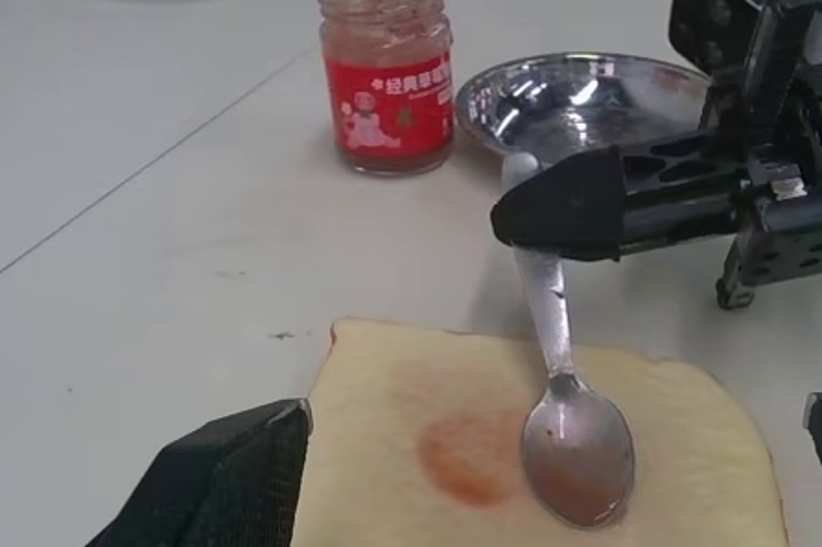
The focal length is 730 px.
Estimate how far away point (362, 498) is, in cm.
19.2
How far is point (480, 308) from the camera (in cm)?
26.9
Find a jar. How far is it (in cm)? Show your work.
Position in the image: (384, 28)
Endpoints: (326, 73), (448, 67)
Size in the image = √((448 − 326)² + (73 − 67)²) = 122 px
Physical size ≈ 5.3 cm
Distance = focal length × physical size / size in the image = 730 × 5.3 / 122 = 31.7 cm
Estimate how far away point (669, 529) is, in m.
0.185
